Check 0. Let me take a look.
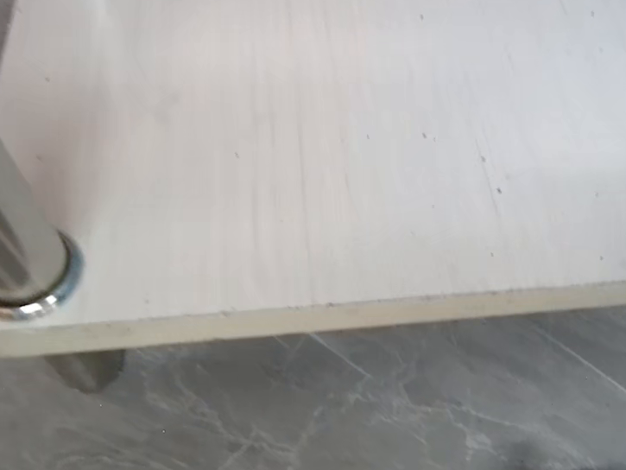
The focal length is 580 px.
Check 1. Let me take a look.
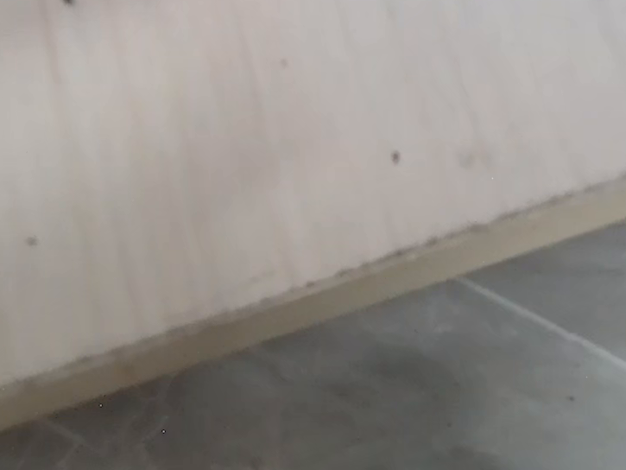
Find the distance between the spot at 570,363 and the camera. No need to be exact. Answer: About 0.11 meters.
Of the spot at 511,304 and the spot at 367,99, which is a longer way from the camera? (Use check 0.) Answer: The spot at 367,99.
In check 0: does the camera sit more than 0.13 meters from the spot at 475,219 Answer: Yes.
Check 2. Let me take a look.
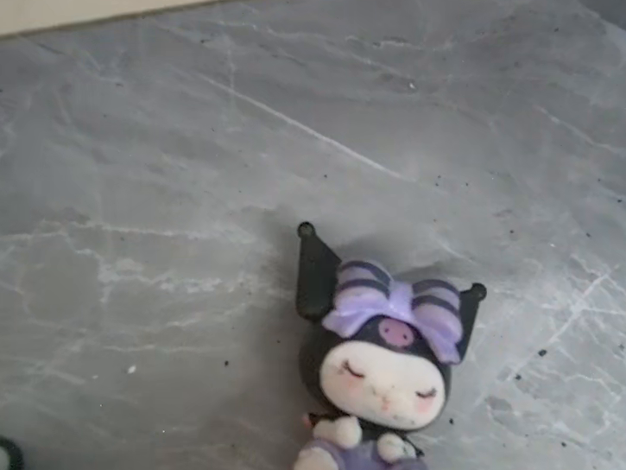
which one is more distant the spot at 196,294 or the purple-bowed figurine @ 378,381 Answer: The spot at 196,294.
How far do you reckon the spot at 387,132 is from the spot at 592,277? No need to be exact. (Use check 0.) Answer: About 0.09 meters.
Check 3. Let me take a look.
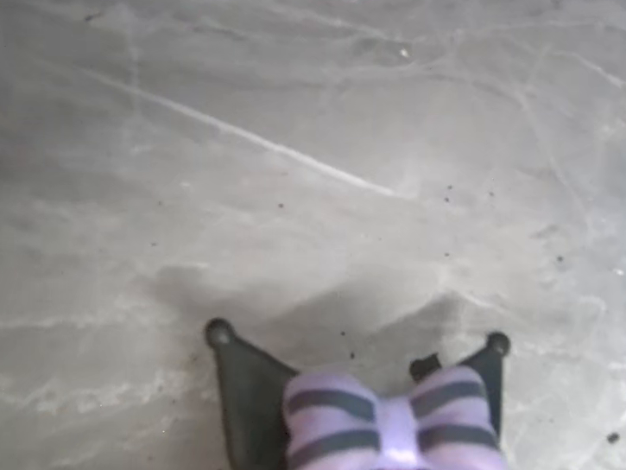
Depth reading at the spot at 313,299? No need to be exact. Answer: About 0.11 meters.
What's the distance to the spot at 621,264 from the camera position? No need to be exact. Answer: About 0.12 meters.
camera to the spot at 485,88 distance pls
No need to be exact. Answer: About 0.13 meters.
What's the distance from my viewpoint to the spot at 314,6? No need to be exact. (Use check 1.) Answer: About 0.07 meters.
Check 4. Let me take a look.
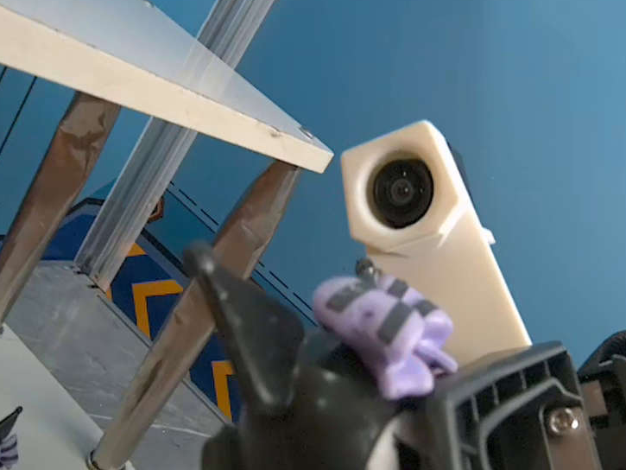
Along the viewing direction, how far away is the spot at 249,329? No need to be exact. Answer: About 0.08 meters.
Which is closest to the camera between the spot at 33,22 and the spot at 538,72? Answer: The spot at 33,22.
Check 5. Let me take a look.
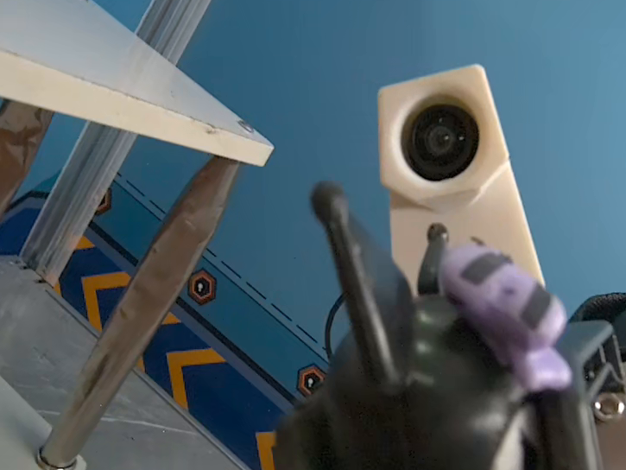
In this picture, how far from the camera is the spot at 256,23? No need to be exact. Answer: About 0.79 meters.
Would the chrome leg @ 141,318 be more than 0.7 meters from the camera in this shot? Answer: No.
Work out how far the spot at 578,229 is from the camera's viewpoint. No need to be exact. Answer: About 0.65 meters.
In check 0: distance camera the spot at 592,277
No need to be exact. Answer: About 0.19 meters.
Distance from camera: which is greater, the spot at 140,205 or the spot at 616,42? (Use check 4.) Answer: The spot at 140,205.
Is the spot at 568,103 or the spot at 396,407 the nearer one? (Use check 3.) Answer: The spot at 396,407.
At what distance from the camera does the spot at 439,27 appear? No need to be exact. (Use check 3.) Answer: About 0.13 meters.
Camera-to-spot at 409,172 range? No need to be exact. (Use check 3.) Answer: About 0.12 meters.
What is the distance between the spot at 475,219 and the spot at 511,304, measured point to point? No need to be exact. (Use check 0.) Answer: About 0.03 meters.
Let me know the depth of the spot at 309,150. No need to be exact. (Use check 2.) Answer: About 0.17 meters.
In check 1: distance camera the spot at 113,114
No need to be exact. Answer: About 0.07 meters.
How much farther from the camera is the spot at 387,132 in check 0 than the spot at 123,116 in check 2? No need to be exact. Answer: 0.05 meters.
